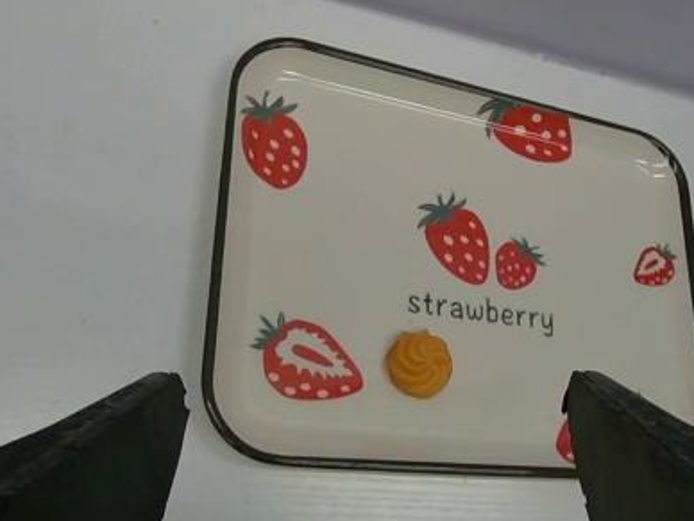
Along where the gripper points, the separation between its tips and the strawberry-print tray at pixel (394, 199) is 26 cm.
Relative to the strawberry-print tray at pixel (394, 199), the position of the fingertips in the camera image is lower.
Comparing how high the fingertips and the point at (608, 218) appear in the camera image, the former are lower.
